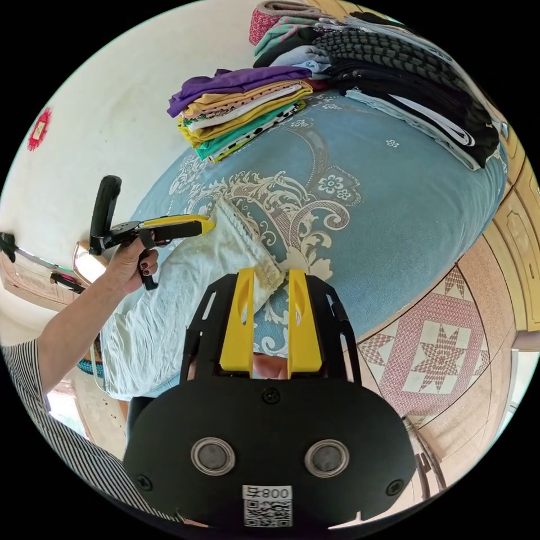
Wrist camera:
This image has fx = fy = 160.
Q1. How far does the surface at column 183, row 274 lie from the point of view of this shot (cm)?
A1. 33.5 cm

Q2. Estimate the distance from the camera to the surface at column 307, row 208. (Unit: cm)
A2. 25.5 cm

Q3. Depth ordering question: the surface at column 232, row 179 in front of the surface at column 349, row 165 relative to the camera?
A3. no

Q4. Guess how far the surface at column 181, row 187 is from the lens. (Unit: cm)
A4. 51.8 cm

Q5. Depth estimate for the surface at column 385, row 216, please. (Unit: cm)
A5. 19.2 cm

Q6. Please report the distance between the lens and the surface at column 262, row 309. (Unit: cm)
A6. 24.2 cm

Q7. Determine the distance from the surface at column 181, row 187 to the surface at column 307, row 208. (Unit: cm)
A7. 55.2 cm

